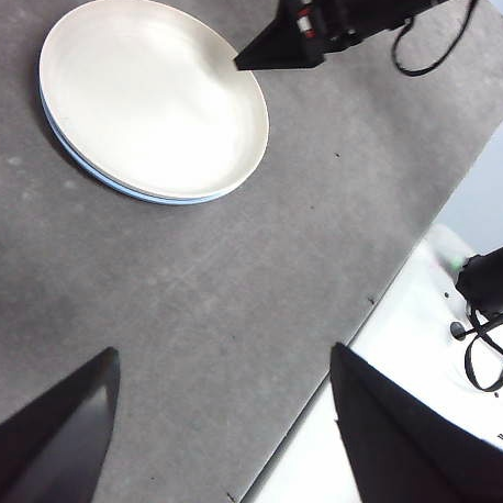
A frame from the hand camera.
tool-frame planar end effector move to the white plate at (153, 97) (inches; count right and down as positive) = -2.7, -1.3
the white plate at (153, 97) offset from the gripper tips along pointing direction (inches) = 14.6
